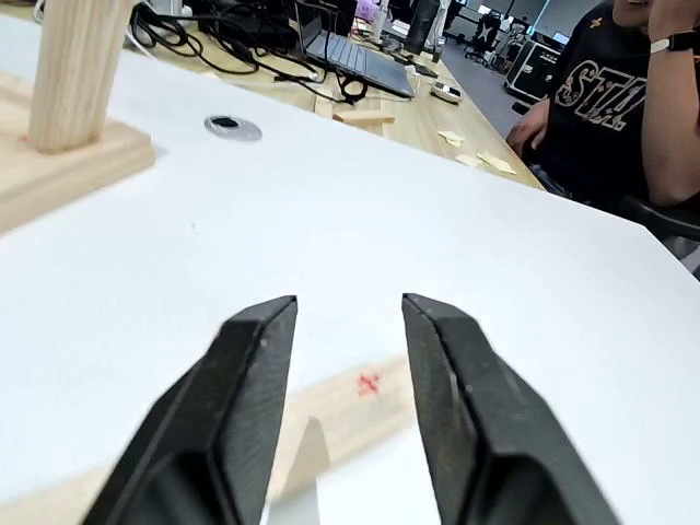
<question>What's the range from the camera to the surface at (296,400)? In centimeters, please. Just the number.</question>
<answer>16</answer>
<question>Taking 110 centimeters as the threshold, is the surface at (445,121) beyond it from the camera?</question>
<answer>no</answer>
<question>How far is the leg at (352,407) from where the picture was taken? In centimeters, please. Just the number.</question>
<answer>17</answer>
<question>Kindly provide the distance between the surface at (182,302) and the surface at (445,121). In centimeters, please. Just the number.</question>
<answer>67</answer>
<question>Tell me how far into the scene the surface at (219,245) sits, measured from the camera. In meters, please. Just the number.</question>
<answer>0.22</answer>
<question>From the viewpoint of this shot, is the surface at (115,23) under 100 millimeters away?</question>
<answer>no</answer>
